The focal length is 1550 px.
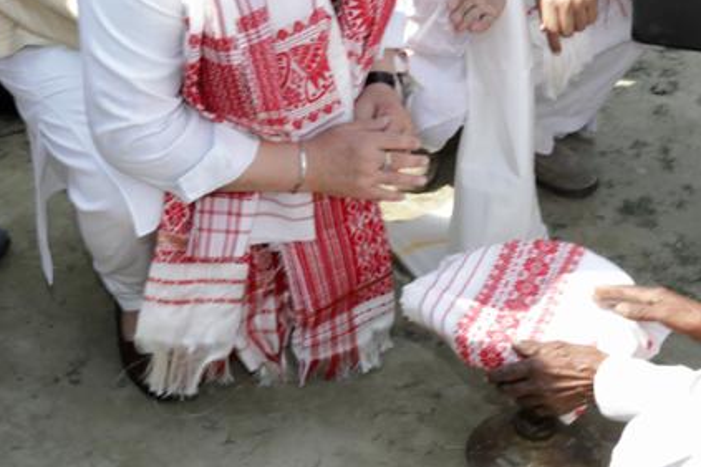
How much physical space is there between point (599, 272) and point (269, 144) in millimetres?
641

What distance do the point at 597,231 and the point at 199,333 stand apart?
107 centimetres

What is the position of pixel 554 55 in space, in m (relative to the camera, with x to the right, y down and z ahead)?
(0.45, -0.40, 3.41)

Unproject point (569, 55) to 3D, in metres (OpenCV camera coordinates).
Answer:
(0.49, -0.40, 3.43)

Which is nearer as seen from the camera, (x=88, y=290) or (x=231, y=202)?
(x=231, y=202)

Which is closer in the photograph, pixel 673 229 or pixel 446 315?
pixel 446 315

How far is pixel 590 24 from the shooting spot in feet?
10.9

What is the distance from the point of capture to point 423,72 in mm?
3283

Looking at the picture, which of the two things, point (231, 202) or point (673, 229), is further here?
point (673, 229)

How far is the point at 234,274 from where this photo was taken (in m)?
2.94

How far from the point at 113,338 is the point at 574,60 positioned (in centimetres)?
117

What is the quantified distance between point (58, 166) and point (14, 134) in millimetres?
1042

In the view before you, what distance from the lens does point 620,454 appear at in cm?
218

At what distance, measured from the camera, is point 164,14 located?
2678mm

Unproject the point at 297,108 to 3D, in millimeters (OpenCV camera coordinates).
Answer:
(-96, -227, 2806)

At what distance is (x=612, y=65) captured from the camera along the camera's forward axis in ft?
11.7

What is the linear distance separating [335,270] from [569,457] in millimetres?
599

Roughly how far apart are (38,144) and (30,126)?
0.04 m

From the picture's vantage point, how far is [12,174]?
3897mm

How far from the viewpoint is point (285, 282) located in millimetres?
3115

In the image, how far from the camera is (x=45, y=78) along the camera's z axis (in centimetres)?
305
